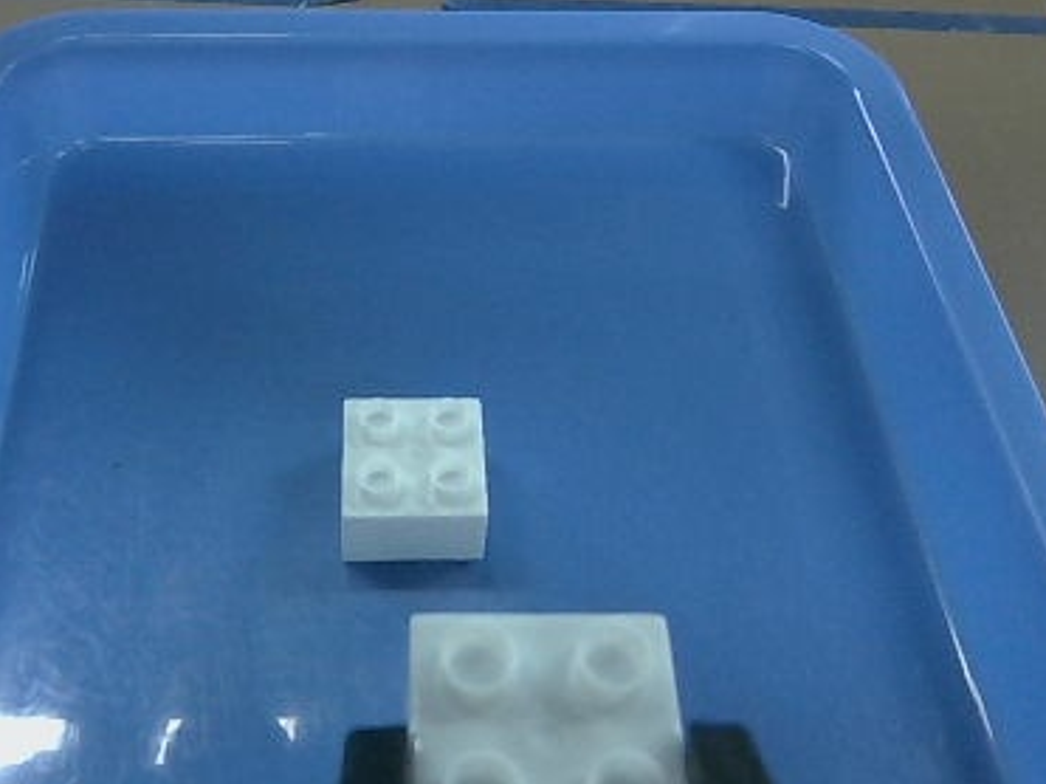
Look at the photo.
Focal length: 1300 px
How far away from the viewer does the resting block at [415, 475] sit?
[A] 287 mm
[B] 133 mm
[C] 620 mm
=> A
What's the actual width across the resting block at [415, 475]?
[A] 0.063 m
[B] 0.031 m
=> B
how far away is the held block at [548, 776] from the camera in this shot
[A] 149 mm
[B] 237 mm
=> A
